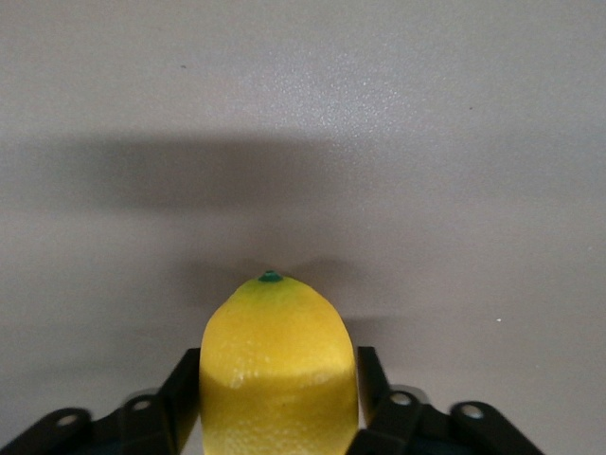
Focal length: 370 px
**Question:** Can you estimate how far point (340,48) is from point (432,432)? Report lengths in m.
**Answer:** Just about 0.136 m.

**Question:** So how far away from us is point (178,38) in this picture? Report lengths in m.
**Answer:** Depth: 0.138 m.

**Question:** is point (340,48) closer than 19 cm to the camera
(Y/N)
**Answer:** Y.

